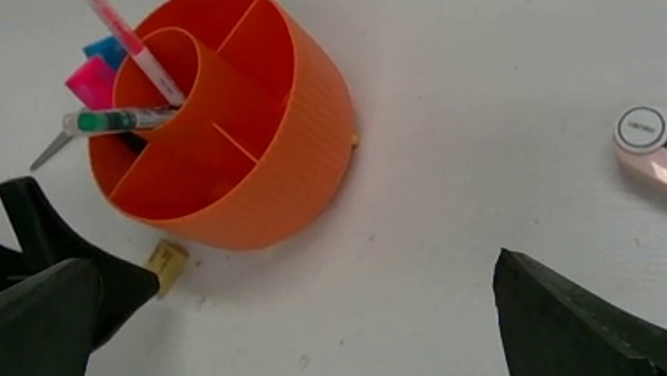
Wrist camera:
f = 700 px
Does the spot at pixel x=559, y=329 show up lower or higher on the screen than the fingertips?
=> In the picture, the spot at pixel x=559, y=329 appears lower than the fingertips.
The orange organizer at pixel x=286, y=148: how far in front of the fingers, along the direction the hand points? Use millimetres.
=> The orange organizer at pixel x=286, y=148: 161 millimetres.
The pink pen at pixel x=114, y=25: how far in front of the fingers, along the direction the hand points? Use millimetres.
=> The pink pen at pixel x=114, y=25: 223 millimetres.
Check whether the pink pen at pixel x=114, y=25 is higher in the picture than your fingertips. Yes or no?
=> Yes.
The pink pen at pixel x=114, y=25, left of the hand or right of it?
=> Looks like left.
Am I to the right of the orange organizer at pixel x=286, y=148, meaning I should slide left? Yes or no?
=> Yes.
